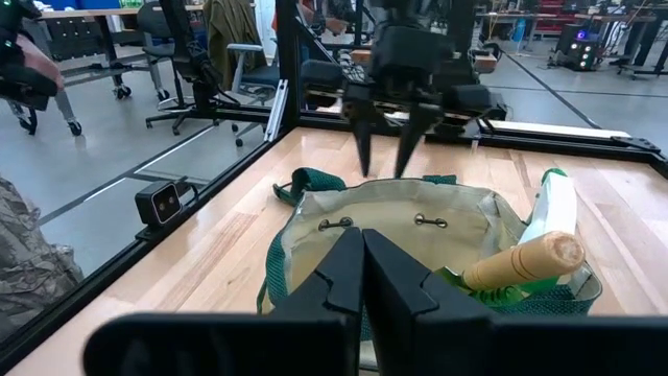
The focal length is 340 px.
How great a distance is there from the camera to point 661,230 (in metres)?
0.44

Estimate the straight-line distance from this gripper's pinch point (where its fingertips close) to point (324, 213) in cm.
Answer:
13.1

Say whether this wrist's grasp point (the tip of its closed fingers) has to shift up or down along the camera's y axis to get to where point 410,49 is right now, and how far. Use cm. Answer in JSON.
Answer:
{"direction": "up", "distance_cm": 14.4}

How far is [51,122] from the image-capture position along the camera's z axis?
10.500ft

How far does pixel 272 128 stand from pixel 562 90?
15.208ft

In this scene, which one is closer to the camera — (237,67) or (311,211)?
(311,211)

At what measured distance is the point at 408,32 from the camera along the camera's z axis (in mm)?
306

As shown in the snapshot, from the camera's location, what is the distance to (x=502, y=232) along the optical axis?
0.23 metres

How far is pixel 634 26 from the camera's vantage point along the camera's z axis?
15.467 feet

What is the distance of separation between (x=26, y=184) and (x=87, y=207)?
61.6 centimetres

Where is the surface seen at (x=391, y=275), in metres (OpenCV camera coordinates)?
(0.013, 0.019, 0.074)

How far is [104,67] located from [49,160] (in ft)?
4.65

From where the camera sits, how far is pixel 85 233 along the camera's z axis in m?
1.72

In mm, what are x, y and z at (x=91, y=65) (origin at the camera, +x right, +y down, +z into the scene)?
(-2448, -1231, 3407)

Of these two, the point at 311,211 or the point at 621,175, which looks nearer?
the point at 311,211

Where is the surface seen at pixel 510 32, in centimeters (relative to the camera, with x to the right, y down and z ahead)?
(277.5, -239.1, 523.1)

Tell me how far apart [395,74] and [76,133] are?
11.389 ft

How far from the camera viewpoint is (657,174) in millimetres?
578

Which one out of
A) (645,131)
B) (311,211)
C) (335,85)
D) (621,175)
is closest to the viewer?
(311,211)

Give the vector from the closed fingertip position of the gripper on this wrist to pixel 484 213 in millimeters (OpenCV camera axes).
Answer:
(98, 1, 131)

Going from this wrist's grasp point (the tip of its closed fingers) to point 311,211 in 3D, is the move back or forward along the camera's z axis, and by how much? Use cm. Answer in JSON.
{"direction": "forward", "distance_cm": 12.7}

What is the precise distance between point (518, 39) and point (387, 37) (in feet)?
19.93

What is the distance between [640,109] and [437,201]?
4538 millimetres

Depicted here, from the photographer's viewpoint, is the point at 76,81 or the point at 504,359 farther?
the point at 76,81

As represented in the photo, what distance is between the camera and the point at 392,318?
0.238 feet

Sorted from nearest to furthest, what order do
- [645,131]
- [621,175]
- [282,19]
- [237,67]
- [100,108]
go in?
[621,175], [282,19], [237,67], [645,131], [100,108]

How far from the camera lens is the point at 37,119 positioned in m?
3.20
